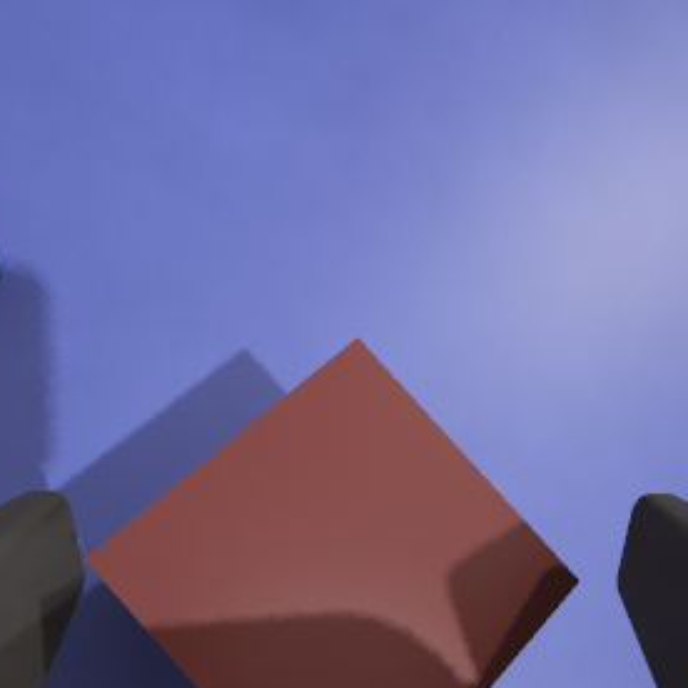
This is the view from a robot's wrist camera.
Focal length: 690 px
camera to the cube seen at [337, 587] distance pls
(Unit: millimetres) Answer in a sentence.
Along the camera's viewing axis, the cube seen at [337, 587] is 89 mm out.
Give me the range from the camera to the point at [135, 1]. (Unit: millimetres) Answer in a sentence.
In camera coordinates, the point at [135, 1] has a depth of 183 mm.
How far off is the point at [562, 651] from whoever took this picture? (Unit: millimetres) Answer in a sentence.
The distance from the camera to the point at [562, 651] is 142 mm.
